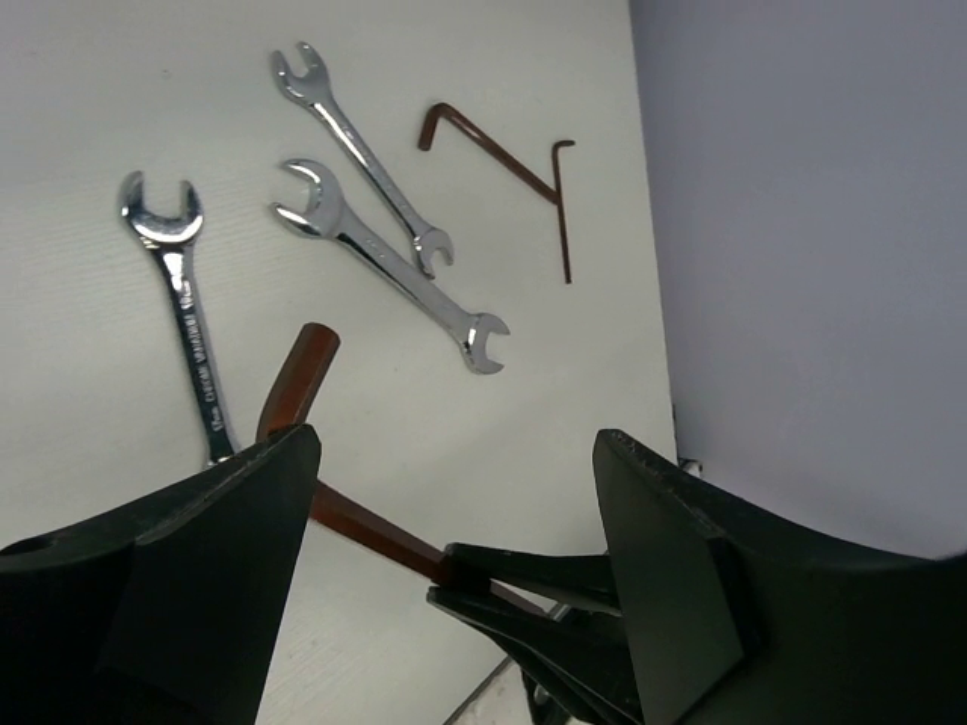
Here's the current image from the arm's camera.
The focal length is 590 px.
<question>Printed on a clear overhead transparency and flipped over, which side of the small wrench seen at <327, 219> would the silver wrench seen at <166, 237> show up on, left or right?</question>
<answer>right</answer>
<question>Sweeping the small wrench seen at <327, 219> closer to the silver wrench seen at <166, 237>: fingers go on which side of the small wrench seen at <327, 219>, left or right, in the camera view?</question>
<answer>right</answer>
